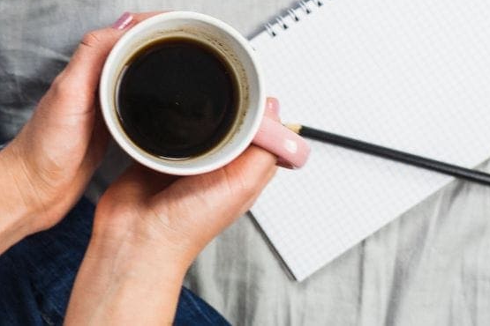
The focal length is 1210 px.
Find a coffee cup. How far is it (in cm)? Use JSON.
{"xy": [189, 96], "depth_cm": 67.6}
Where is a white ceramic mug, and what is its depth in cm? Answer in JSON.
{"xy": [246, 100], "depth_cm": 65.4}
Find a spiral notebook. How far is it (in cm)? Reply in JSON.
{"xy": [392, 90], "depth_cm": 77.2}
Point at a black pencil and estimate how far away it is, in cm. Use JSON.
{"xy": [418, 161], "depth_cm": 76.6}
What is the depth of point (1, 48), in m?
0.788
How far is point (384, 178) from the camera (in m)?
0.773
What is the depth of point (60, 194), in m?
0.707
